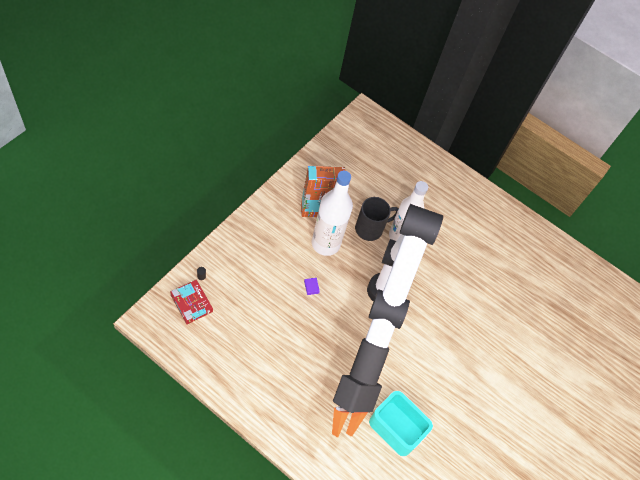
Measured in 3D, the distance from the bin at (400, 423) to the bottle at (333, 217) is 0.5 m.
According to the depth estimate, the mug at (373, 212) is 1.8 m from the camera.
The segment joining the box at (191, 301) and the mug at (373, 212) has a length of 0.5 m.
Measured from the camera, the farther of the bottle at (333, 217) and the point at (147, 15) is the point at (147, 15).
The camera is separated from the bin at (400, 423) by 1.6 m.
